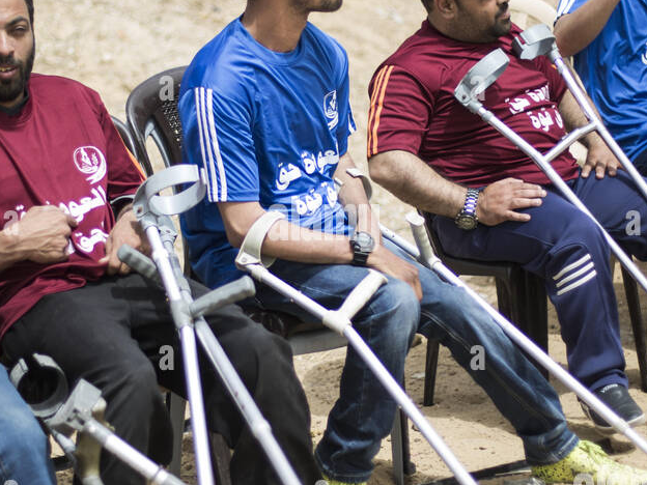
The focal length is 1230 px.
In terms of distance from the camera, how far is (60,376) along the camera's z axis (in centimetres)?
344

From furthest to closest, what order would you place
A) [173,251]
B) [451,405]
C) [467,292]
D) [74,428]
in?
[451,405]
[467,292]
[173,251]
[74,428]

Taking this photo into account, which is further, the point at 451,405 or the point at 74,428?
the point at 451,405

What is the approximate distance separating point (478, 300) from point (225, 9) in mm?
5664

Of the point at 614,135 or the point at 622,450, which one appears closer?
the point at 622,450

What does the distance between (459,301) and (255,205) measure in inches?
30.0

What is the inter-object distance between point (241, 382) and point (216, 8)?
21.0 ft

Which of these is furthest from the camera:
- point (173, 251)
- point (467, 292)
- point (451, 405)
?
point (451, 405)

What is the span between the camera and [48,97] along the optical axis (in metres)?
3.98

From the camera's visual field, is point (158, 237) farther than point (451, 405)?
No

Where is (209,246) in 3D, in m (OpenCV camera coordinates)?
(-0.37, 0.01, 4.06)

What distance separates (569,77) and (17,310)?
7.90 ft

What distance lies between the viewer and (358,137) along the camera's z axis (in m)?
8.34

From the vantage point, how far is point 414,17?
9.51 m

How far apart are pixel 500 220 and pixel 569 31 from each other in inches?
42.5

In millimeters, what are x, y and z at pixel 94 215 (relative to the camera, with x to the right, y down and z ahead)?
(-716, -86, 3861)

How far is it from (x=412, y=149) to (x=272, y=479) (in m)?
1.52

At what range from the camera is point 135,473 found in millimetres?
3283

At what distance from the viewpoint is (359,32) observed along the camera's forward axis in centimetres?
919

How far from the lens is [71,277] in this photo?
375 cm

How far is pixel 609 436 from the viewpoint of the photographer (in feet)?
14.5

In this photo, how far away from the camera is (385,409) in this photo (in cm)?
384

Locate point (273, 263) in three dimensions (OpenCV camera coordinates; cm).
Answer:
(-16, 7, 393)
